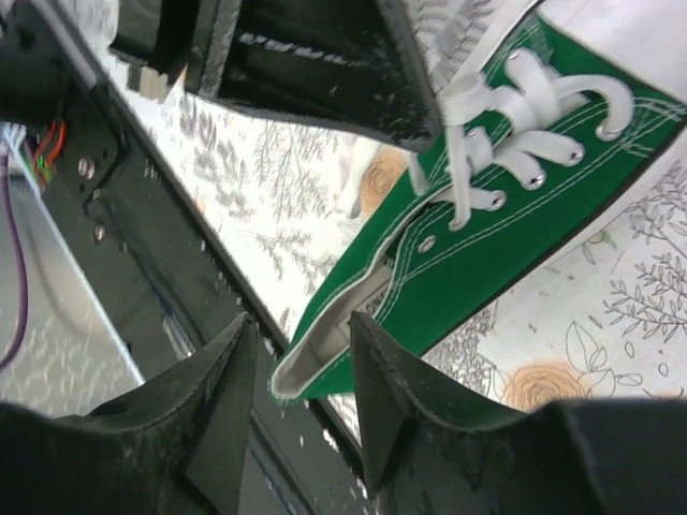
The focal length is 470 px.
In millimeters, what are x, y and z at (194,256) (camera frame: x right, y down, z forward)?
(-111, 0, 337)

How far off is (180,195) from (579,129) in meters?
0.267

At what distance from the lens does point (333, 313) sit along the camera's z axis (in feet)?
0.732

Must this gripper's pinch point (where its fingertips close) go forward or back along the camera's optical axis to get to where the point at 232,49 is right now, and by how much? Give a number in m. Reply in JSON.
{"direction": "back", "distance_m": 0.021}

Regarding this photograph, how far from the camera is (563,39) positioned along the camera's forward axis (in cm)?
19.7

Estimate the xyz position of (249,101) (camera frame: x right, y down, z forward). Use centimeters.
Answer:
(-3.0, -4.9, 14.4)

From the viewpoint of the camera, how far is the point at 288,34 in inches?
5.29

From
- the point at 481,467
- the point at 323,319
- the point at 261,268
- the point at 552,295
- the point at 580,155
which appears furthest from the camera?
the point at 261,268

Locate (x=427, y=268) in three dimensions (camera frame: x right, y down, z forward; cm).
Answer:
(3.8, 0.5, 22.0)

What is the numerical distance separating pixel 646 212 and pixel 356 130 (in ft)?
0.500

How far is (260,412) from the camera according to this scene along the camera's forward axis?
0.321m

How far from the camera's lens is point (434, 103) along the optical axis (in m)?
0.160

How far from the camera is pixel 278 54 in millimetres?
141

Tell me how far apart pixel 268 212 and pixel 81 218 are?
0.625ft

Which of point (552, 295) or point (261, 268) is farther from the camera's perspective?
point (261, 268)

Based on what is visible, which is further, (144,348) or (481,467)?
(144,348)

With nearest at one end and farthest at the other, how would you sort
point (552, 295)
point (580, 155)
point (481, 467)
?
point (481, 467) < point (580, 155) < point (552, 295)

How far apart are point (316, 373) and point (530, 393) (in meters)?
0.115

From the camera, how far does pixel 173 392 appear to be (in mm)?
80

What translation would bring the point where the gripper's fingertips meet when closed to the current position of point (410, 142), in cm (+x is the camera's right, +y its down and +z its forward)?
(3.7, -6.1, 1.9)

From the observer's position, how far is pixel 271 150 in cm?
30.6

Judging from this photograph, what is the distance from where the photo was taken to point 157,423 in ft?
0.191

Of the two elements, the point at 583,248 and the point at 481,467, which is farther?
the point at 583,248

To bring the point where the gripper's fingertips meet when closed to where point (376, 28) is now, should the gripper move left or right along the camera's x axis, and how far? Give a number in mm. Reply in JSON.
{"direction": "right", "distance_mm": 23}

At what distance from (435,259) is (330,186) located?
99mm

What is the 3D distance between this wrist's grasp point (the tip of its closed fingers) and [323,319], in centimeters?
7.5

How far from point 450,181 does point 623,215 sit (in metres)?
0.097
